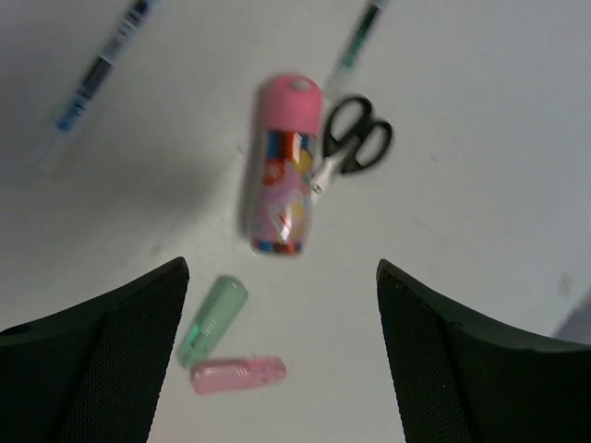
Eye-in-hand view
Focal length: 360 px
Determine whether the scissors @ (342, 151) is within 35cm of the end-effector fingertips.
yep
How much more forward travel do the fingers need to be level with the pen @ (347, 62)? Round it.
21cm
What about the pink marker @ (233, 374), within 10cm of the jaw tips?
nope
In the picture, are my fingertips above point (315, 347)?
yep
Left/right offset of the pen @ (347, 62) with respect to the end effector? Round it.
5cm to the right
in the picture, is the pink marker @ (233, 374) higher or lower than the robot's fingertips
lower
